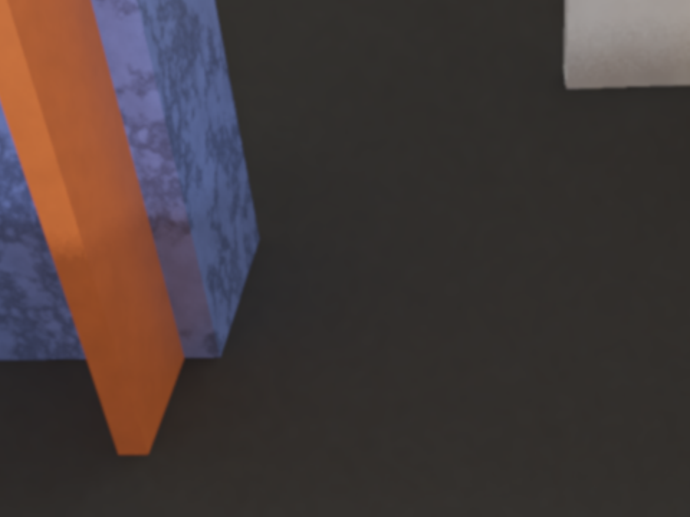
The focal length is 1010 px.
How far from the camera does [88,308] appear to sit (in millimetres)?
1669

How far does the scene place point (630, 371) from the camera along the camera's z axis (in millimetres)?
1890

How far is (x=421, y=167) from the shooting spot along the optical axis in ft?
8.539

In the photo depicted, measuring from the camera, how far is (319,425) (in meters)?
1.868

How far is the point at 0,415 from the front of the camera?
1992 mm

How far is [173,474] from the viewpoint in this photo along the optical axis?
1810 mm

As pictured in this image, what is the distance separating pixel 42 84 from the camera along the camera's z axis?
1.471 m
